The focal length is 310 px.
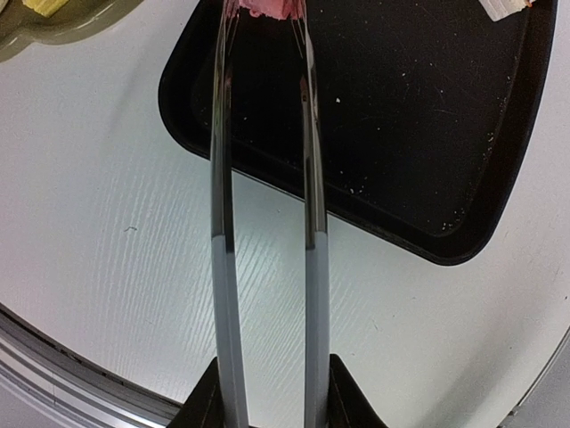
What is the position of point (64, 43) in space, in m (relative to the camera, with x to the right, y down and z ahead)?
(-0.160, -0.128, 0.165)

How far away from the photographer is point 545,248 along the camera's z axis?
0.691ft

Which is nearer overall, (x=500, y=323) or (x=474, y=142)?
(x=474, y=142)

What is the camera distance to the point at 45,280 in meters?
0.20

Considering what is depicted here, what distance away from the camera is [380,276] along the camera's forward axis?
21.0 centimetres

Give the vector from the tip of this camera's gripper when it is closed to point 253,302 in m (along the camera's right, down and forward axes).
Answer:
(-0.017, 0.010, 0.117)

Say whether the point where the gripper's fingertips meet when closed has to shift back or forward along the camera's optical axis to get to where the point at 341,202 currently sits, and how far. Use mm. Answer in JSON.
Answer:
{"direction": "forward", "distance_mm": 89}

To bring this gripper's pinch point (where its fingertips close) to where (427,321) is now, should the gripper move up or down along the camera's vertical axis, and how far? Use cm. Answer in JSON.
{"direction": "down", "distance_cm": 3.5}

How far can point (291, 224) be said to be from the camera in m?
0.20

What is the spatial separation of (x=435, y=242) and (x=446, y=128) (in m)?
0.08

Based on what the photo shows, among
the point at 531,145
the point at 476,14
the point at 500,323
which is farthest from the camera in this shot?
the point at 500,323

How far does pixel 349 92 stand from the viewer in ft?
0.60

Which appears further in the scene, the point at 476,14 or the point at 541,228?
the point at 541,228

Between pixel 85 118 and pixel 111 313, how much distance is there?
0.495ft

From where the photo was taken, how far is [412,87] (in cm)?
18.3

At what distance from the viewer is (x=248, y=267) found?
0.674 ft

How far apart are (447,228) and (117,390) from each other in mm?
317

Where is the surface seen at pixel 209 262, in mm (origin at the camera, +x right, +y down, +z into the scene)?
(-47, 33, 204)

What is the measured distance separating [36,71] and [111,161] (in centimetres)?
11.0

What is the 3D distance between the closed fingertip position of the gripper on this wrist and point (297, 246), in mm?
115

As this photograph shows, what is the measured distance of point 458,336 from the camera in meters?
0.22

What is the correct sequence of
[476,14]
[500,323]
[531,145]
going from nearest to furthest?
1. [476,14]
2. [531,145]
3. [500,323]

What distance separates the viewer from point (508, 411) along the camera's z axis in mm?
255

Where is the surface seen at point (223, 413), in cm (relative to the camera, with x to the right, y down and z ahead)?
(-1.5, 5.5, 7.1)

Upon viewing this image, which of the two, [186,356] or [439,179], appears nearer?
[439,179]

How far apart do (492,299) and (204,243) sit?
0.24 meters

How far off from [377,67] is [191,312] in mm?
216
